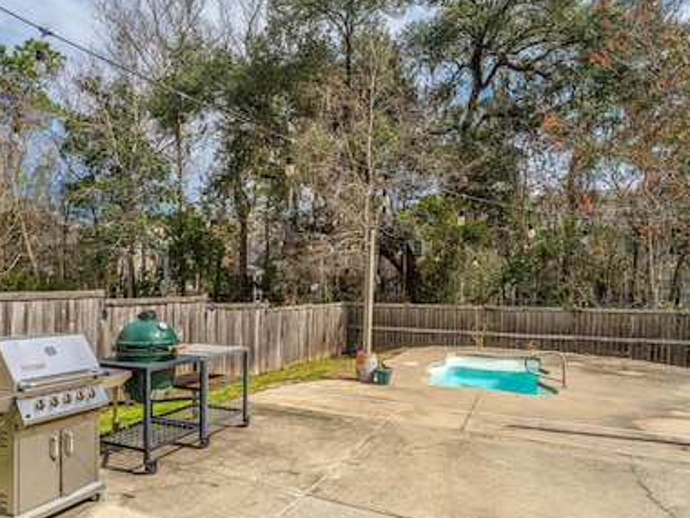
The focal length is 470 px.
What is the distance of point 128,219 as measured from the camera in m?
13.8

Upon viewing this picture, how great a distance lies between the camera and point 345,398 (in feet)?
21.9

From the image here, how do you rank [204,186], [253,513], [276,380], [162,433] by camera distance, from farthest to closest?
[204,186] > [276,380] > [162,433] > [253,513]

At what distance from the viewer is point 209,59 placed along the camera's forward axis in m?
14.9

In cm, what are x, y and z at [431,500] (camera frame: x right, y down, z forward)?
(62, 179, 341)

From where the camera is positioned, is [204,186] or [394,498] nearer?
[394,498]

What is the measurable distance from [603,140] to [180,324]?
1180 centimetres

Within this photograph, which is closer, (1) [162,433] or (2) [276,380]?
(1) [162,433]

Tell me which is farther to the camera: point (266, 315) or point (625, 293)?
point (625, 293)

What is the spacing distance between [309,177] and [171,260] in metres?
5.09

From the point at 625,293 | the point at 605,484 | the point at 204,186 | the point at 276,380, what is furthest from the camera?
the point at 204,186

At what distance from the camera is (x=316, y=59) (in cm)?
1429

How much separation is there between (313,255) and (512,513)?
10.7 m

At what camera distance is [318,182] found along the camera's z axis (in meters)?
13.6

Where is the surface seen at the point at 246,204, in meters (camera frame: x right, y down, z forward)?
(-3.40, -1.78, 15.91)

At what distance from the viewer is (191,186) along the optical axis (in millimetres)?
15865

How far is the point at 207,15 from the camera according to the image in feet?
55.5

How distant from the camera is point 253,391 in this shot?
7018 mm

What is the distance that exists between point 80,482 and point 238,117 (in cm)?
1273

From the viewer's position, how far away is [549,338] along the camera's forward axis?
11.6m

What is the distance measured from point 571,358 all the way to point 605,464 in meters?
6.93

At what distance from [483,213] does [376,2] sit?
6709 mm

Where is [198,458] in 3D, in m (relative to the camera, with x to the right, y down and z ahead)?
(-1.33, 1.81, 4.07)
